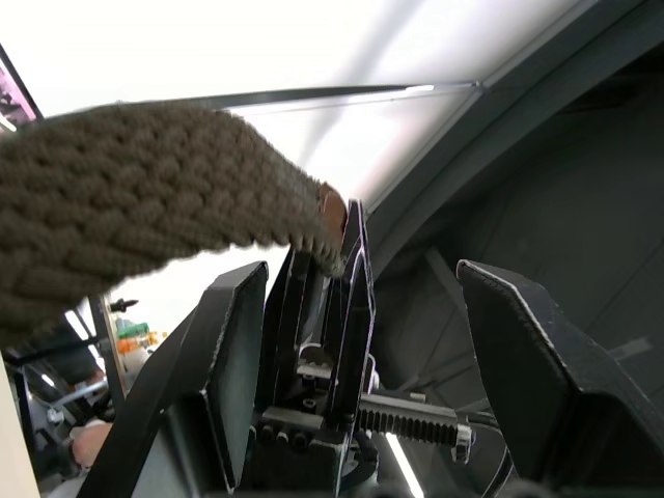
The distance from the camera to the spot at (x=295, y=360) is 0.125 m.
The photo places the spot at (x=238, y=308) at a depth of 0.073 m.
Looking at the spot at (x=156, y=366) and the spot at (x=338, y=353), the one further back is the spot at (x=338, y=353).
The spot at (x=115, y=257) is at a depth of 0.068 m.
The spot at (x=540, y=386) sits 0.067 m from the camera.
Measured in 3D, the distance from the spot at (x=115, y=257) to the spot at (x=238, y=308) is 0.022 m.
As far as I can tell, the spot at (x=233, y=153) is 0.078 m from the camera.
